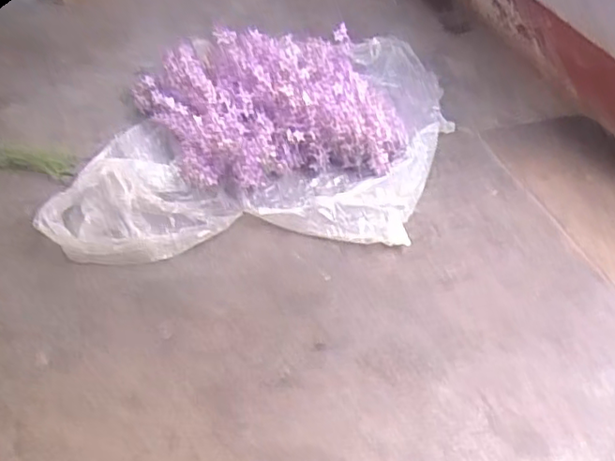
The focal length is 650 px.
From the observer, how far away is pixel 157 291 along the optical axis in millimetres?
1319

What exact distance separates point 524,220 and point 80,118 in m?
1.153

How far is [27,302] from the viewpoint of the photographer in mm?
1319

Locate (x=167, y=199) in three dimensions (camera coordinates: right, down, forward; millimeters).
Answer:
(-318, -71, 1474)

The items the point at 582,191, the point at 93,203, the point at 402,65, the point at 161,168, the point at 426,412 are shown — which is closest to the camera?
the point at 426,412

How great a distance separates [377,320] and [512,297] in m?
0.316

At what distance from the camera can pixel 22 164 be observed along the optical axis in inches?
59.90

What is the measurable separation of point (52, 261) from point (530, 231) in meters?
1.093

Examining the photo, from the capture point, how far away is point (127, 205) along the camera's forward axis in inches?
55.06

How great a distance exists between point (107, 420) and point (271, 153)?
71.7 centimetres

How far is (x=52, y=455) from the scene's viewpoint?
108.9 cm

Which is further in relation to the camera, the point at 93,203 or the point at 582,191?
the point at 582,191

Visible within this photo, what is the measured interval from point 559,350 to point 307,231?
23.24 inches

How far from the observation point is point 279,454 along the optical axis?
3.675 ft

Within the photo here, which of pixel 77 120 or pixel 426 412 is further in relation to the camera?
pixel 77 120

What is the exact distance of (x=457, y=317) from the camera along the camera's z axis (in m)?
1.375

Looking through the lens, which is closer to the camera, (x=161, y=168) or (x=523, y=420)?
(x=523, y=420)

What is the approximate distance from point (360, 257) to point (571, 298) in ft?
1.550

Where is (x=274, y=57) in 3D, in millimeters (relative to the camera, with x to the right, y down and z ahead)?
(-86, -445, 1668)

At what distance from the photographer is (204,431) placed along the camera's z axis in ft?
3.747

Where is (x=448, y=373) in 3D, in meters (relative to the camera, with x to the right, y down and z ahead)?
(0.277, 0.281, 1.274)

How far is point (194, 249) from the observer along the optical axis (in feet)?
4.641

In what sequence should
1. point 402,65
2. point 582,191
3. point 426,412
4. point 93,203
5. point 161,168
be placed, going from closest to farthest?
point 426,412, point 93,203, point 161,168, point 582,191, point 402,65
